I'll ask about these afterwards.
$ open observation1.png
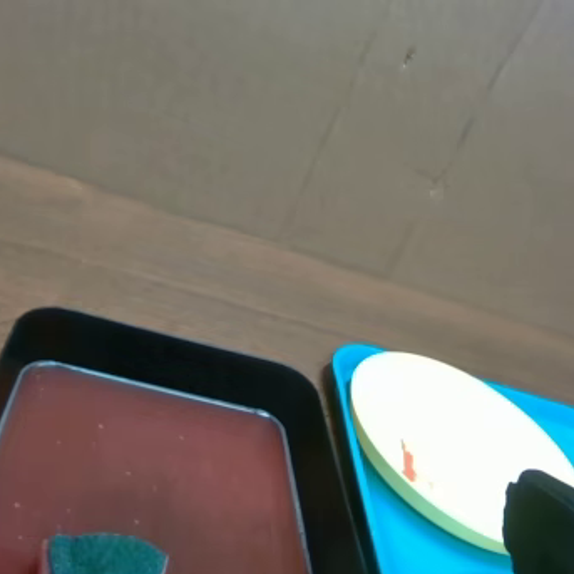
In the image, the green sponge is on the left.
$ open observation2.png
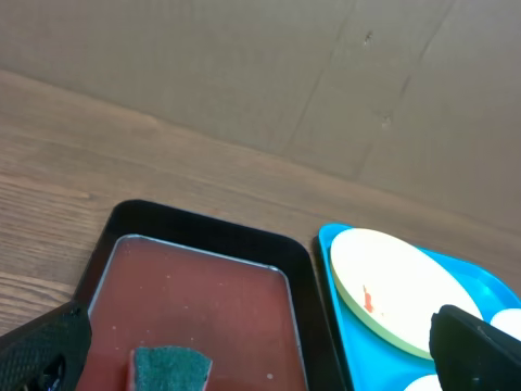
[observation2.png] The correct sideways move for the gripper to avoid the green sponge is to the right.
